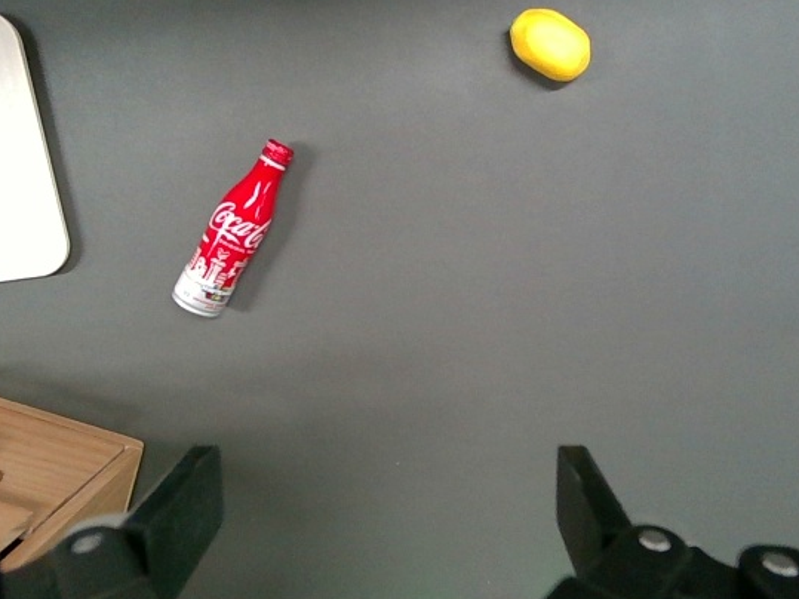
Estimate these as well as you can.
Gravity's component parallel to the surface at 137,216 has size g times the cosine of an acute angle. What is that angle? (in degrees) 90
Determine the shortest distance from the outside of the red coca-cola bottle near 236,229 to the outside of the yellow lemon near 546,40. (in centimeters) 23.8
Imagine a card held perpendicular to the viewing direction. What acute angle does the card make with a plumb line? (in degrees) 76
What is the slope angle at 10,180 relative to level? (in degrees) 0
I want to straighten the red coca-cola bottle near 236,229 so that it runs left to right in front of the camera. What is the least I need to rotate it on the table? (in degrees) 60
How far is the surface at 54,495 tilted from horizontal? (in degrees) 87
